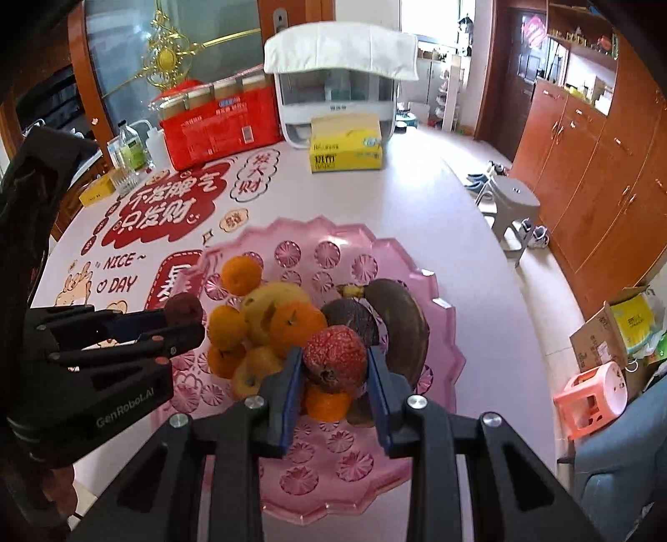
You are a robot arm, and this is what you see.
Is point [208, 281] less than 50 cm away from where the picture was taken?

yes

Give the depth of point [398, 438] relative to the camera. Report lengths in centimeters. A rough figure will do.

around 7 cm

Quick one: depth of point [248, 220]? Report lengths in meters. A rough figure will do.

around 0.38 m

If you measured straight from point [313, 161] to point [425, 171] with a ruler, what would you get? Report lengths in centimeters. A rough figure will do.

around 22 cm

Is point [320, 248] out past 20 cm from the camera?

yes

